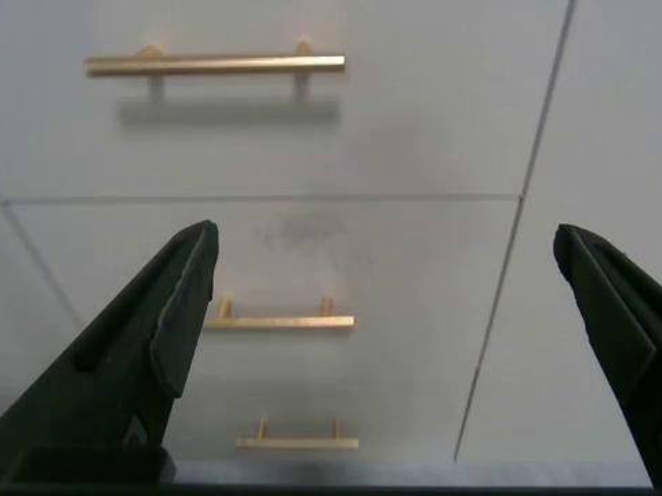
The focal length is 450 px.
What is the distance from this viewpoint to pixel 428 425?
0.623m

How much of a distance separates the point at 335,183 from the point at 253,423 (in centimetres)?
41.2

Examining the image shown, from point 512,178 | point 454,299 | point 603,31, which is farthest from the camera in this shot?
point 454,299

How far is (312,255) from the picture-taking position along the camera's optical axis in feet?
1.277

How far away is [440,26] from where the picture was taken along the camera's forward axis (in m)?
0.259

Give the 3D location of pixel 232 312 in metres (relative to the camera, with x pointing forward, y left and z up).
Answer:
(0.442, 0.094, -0.061)

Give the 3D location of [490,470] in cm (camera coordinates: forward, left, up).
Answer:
(70.1, -25.0, -35.1)

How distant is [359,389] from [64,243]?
35.0cm

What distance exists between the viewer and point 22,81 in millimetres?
285

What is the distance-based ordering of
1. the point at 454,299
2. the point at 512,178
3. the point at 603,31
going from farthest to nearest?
1. the point at 454,299
2. the point at 512,178
3. the point at 603,31

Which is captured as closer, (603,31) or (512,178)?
(603,31)

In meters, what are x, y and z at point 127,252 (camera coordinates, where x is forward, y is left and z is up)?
(0.387, 0.169, -0.004)

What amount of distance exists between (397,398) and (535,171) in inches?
13.76

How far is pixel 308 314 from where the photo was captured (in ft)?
1.463

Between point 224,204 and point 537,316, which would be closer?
point 224,204

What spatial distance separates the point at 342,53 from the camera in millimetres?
269

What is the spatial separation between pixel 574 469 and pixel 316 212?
64.2 cm

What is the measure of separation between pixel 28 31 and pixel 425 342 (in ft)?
1.359

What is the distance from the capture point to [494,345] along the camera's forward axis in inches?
19.30

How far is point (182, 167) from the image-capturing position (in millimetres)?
327

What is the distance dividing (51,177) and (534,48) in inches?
13.23

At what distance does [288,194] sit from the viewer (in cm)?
34.4

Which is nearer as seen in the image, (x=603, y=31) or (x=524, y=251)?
(x=603, y=31)
